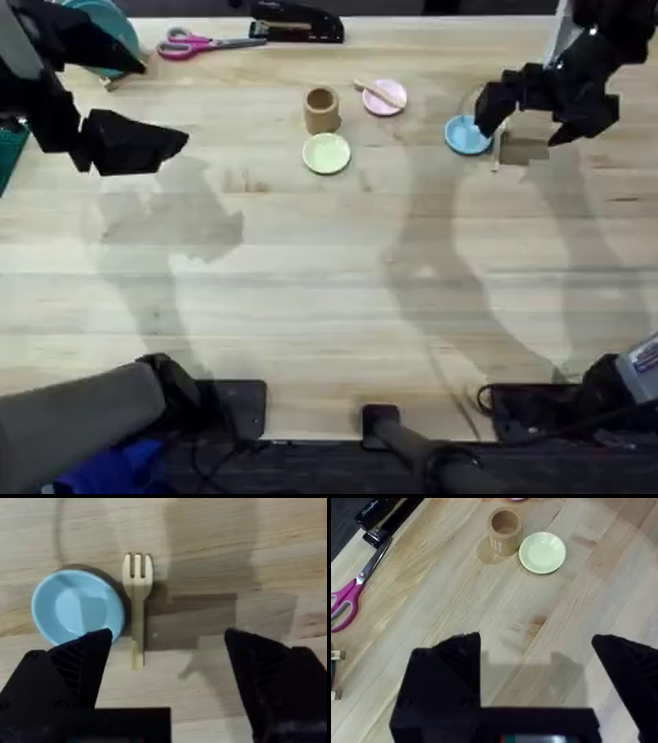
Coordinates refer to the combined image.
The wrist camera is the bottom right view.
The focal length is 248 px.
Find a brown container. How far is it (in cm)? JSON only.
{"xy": [505, 525], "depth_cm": 43.1}
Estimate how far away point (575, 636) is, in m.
0.401
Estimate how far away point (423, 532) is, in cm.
47.9
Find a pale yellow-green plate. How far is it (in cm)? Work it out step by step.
Location: (542, 553)
Edges: (522, 543), (562, 563)
Span in pixels = sqrt((562 - 522)^2 + (563 - 543)^2) = 45 px
True span ≈ 7.8 cm
Distance = focal length * true span / span in pixels = 248 * 7.8 / 45 = 43.0 cm
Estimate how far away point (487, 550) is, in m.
0.455
